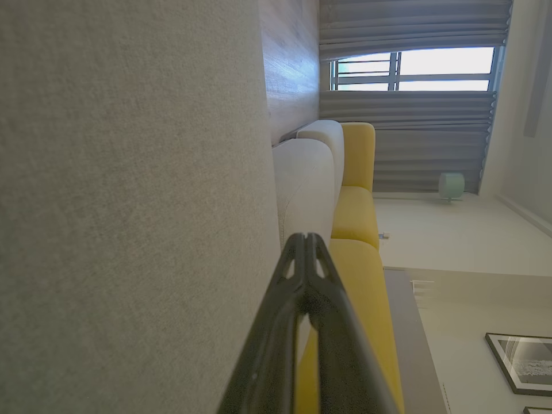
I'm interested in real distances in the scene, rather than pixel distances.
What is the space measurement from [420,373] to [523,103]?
330.0 centimetres

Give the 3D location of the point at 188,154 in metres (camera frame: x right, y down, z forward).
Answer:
(-0.054, -0.033, 0.183)

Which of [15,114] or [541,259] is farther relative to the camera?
[541,259]

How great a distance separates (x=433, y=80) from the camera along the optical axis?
126.35 inches

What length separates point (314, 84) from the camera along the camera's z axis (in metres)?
3.105

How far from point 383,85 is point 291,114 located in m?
1.934

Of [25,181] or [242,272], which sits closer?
[25,181]

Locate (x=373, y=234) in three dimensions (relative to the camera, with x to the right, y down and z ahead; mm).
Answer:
(656, 184, 1836)

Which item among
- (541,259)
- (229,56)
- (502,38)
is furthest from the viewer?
(502,38)

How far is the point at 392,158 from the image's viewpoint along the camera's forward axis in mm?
3541

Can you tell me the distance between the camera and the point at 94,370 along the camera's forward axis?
0.123 meters

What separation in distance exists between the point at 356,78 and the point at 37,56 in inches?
152.50

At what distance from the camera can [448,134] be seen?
128.56 inches

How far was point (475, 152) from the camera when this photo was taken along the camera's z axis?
10.609ft

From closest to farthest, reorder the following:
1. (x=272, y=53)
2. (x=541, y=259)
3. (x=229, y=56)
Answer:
1. (x=229, y=56)
2. (x=272, y=53)
3. (x=541, y=259)

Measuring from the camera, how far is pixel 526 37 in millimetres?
2662

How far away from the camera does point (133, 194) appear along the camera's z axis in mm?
142

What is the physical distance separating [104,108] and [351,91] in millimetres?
3734

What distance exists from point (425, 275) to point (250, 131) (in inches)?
79.00

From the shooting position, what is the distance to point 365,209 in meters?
2.218

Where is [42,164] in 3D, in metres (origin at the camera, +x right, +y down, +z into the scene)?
(-0.082, -0.015, 0.104)

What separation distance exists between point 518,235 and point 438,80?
78.85 inches

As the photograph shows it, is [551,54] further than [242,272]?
Yes
